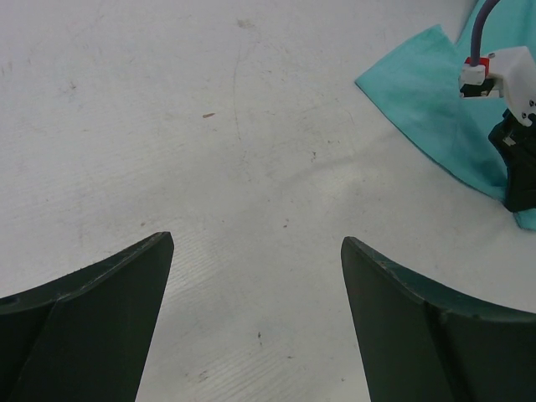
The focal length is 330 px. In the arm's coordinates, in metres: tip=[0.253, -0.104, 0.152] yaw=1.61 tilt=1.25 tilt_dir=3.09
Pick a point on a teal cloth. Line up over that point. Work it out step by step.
Teal cloth: pixel (412, 84)
Spot straight below the gripper: (220, 280)
Error right in the picture: about 0.222 m
Error up in the picture: about 0.246 m
Picture right, in the arm's axes = (cos(yaw), sin(yaw)) = (cos(1.61), sin(1.61)) = (-0.039, 0.999)
Picture up, in the arm's axes = (-sin(yaw), cos(yaw)) = (-0.999, -0.039)
Move = error right * picture right + error up * picture up = 0.222 * (-0.039, 0.999) + 0.246 * (-0.999, -0.039) = (-0.254, 0.212) m
Target = tip + move = (0.253, -0.104) + (-0.254, 0.212) = (-0.001, 0.108) m
Length of the move = sqrt((-0.254)^2 + 0.212^2) = 0.331 m
Lined up already (within 0.02 m)? 0.331 >= 0.02, so no
